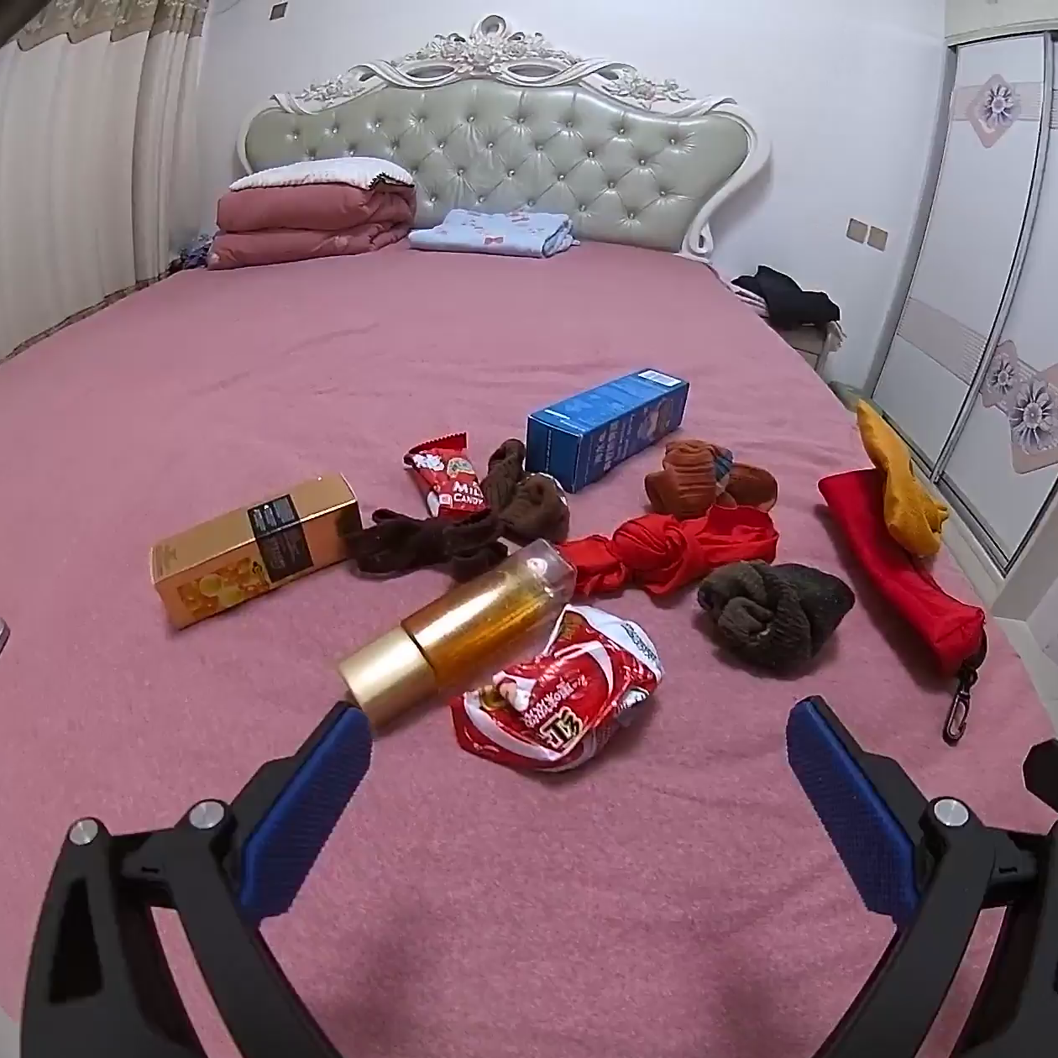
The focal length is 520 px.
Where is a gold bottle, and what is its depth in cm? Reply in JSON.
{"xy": [458, 631], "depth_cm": 22.2}
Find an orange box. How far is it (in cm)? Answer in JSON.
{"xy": [254, 551], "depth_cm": 23.2}
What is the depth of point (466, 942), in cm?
13.6
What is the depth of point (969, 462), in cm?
137.2
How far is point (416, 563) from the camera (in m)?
0.280
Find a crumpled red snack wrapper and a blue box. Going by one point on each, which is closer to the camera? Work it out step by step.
Crumpled red snack wrapper: at (556, 701), depth: about 19.9 cm
Blue box: at (606, 426), depth: about 35.0 cm
Compare the depths: 19.9 < 35.0
Answer: crumpled red snack wrapper
